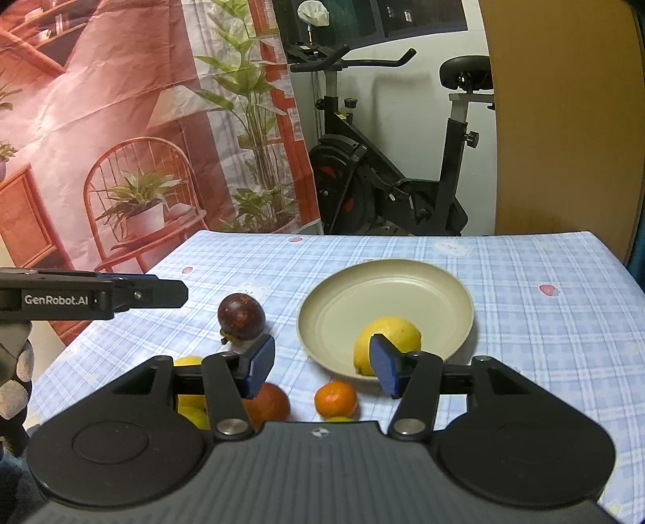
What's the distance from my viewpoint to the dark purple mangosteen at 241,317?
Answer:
Estimated at 32.4 cm.
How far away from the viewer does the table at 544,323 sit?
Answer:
It's 26.8 cm away.
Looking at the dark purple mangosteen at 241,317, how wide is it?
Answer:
It's about 5.4 cm across.
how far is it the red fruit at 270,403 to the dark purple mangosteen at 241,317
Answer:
Around 12.8 cm, point to point.
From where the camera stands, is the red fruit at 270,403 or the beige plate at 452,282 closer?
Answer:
The red fruit is nearer.
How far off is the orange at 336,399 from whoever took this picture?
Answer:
Estimated at 23.3 cm.
